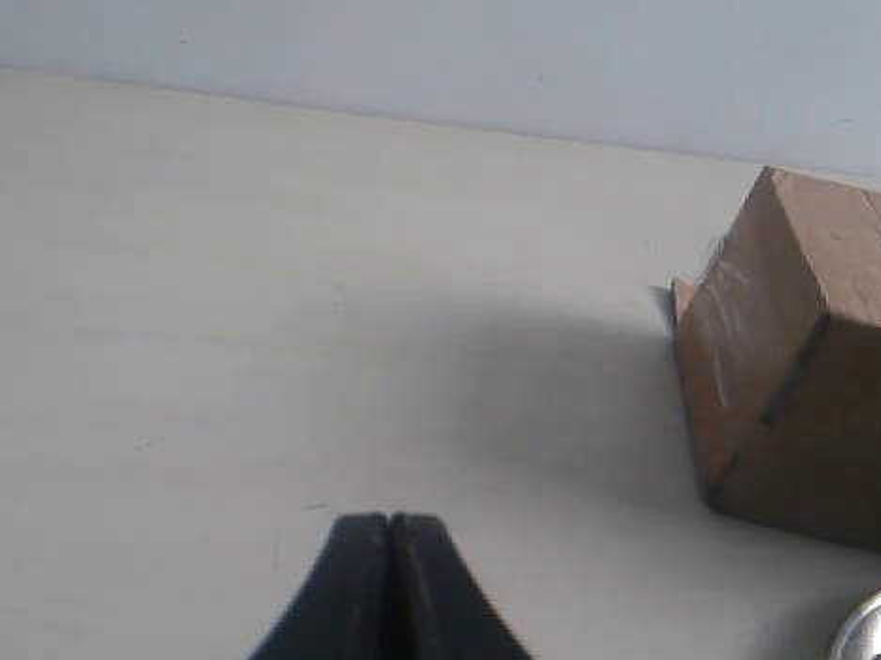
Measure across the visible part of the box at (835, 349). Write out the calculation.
Real size ≈ 16.0 cm
Opposite edges: (835, 184), (835, 539)
Size in pixels = 539 - 184 = 355 px
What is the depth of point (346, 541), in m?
0.10
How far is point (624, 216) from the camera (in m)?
0.62
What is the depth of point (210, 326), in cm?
44.5
